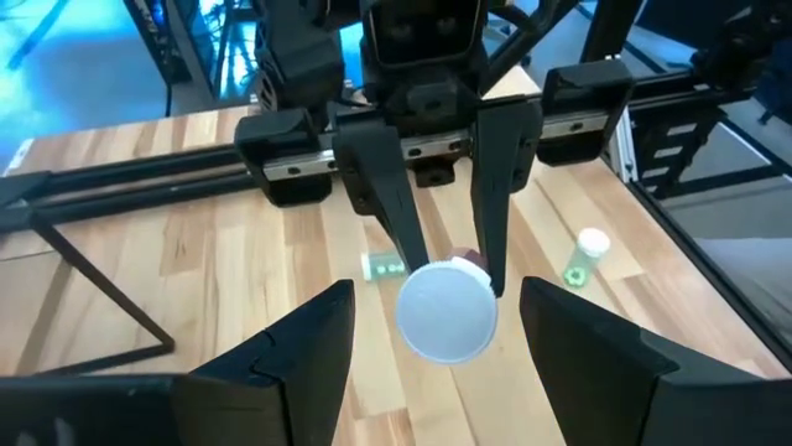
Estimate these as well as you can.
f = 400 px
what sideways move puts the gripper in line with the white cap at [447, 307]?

0.002 meters to the right

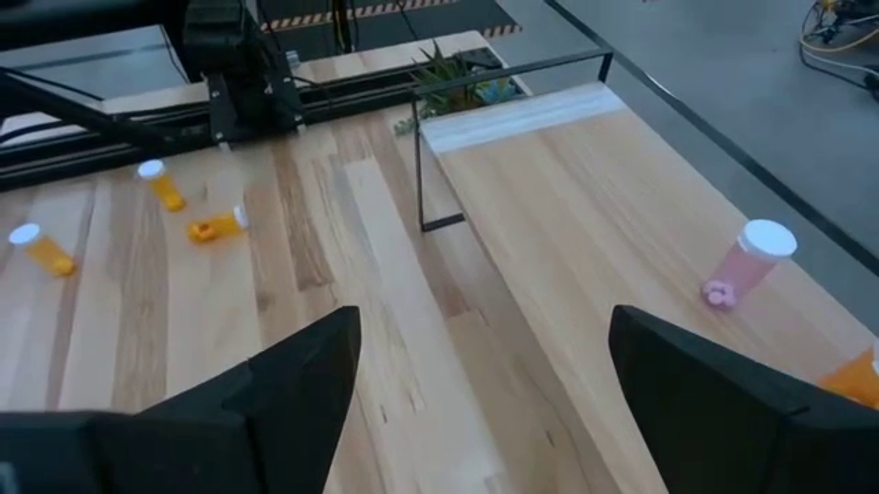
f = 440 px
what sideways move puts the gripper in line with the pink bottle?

0.163 meters to the right

